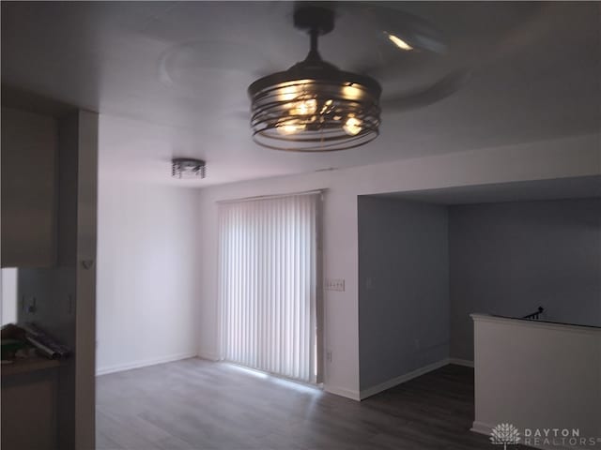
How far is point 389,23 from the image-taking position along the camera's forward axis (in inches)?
64.2

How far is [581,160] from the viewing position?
3316 millimetres

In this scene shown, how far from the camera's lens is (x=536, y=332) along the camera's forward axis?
142 inches

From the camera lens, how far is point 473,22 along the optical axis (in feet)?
5.29

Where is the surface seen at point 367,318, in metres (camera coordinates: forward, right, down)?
(4.82, 0.72, 1.00)

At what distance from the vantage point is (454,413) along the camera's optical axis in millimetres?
4270

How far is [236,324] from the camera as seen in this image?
235 inches

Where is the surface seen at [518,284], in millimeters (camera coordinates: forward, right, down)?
(5586, 2695, 736)

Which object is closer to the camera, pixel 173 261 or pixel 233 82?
pixel 233 82

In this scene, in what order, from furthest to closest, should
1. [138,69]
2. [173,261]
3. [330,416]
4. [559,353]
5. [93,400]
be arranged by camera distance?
[173,261]
[330,416]
[559,353]
[93,400]
[138,69]

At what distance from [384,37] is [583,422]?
10.7 feet

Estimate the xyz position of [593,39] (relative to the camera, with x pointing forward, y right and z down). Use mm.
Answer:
(1754, 1134, -719)

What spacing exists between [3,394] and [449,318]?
17.1 feet

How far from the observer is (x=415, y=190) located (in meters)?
4.35

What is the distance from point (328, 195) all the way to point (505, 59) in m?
3.11

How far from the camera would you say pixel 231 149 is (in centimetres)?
379

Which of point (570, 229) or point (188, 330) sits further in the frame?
point (188, 330)

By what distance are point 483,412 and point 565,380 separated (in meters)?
0.74

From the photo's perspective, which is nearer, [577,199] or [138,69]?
[138,69]

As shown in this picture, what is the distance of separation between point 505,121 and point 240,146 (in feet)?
6.43

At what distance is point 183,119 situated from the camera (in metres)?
2.87

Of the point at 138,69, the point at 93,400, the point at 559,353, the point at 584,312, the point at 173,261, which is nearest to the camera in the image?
the point at 138,69

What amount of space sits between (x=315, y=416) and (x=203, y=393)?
53.4 inches
